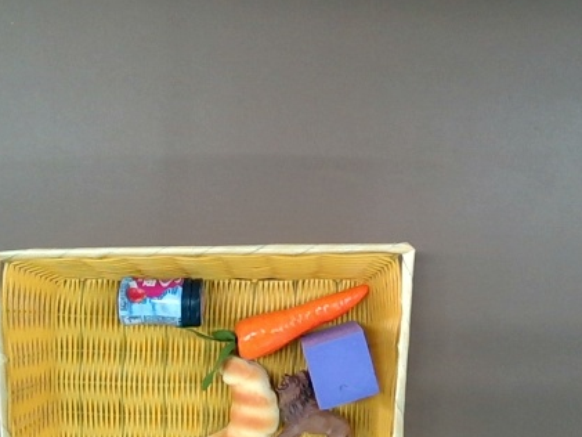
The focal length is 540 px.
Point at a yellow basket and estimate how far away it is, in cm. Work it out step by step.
Pixel: (90, 382)
Edge pixels: (0, 399), (404, 394)
Size in the image = √((404 − 0)² + (399 − 394)²) = 404 px
Actual size ≈ 38.2 cm
Distance from the camera = focal length × actual size / size in the image = 540 × 38.2 / 404 = 51.1 cm
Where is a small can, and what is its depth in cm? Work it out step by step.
Pixel: (148, 300)
Edge pixels: (118, 300), (202, 304)
Size in the image = √((202 − 118)² + (304 − 300)²) = 84 px
Actual size ≈ 8.0 cm
Distance from the camera = focal length × actual size / size in the image = 540 × 8.0 / 84 = 51.4 cm
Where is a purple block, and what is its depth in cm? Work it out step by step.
Pixel: (336, 351)
Edge pixels: (330, 328), (350, 402)
Size in the image = √((350 − 330)² + (402 − 328)²) = 77 px
Actual size ≈ 7.1 cm
Distance from the camera = focal length × actual size / size in the image = 540 × 7.1 / 77 = 49.8 cm
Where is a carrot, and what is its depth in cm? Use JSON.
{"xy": [259, 335], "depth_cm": 52.2}
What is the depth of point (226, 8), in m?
0.527
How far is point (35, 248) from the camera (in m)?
0.549
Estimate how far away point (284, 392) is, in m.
0.539
